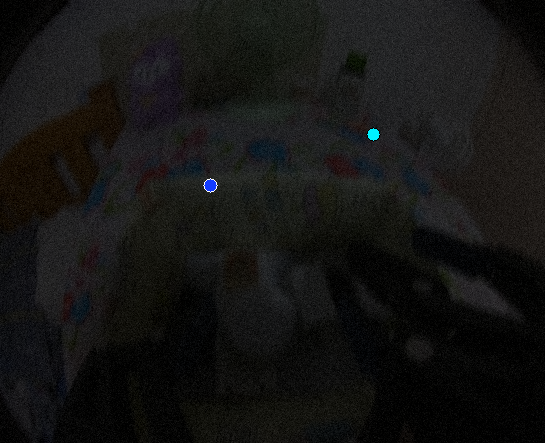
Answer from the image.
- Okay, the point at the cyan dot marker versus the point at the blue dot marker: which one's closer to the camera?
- The point at the blue dot marker
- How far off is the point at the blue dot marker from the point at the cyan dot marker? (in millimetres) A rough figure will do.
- 463 millimeters
